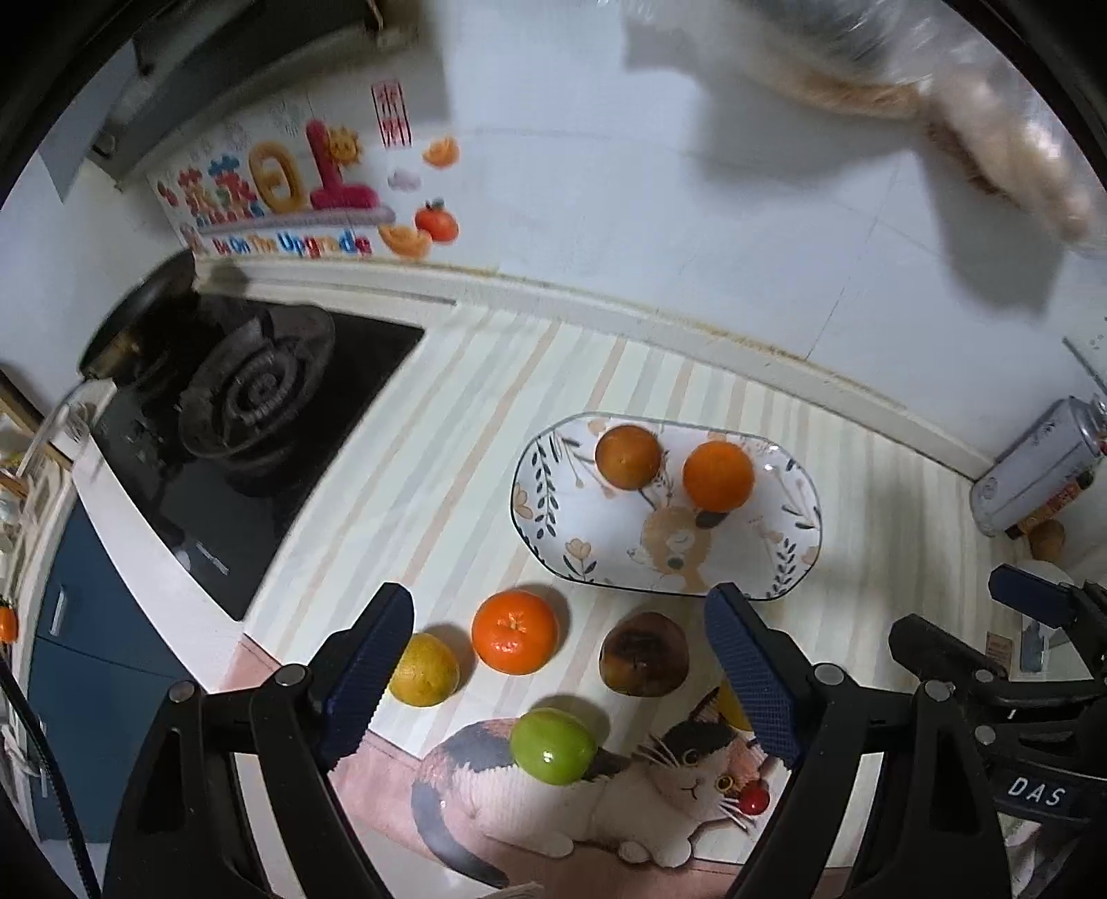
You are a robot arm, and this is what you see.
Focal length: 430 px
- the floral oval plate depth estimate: 35 centimeters
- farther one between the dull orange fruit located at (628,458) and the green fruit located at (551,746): the dull orange fruit
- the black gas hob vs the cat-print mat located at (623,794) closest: the cat-print mat
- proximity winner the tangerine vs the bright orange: the tangerine
